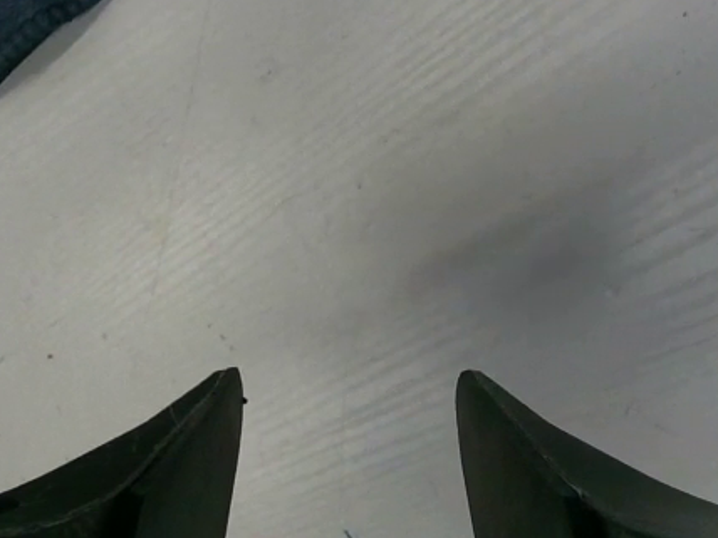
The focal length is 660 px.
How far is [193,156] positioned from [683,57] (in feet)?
0.42

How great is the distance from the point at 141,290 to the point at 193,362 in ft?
0.09

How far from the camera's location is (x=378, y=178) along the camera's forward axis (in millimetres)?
177

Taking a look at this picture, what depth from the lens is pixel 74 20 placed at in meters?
0.19

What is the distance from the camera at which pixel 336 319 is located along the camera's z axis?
192mm

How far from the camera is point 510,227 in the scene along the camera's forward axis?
0.17m

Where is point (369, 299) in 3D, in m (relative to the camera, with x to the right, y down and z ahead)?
(0.003, 0.009, 0.187)

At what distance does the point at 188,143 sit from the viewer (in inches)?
7.51

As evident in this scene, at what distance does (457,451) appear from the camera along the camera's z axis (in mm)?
192

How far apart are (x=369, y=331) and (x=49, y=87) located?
4.75 inches

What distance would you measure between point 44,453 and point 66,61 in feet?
0.46

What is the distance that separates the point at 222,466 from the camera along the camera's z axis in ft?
0.40

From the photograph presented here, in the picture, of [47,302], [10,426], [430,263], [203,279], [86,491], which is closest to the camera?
[86,491]

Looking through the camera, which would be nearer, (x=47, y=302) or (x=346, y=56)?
(x=346, y=56)

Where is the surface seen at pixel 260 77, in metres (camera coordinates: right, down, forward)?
(-0.026, -0.051, 0.180)

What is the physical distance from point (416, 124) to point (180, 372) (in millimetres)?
110

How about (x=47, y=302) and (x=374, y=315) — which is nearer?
(x=374, y=315)

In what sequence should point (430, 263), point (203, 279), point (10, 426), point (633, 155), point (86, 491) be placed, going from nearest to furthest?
point (86, 491)
point (633, 155)
point (430, 263)
point (203, 279)
point (10, 426)

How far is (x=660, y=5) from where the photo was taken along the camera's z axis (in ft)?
0.49

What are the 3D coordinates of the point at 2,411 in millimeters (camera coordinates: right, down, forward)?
(-134, 53, 242)

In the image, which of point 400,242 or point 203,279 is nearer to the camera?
point 400,242

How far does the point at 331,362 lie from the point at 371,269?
0.106 feet

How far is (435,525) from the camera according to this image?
201 millimetres
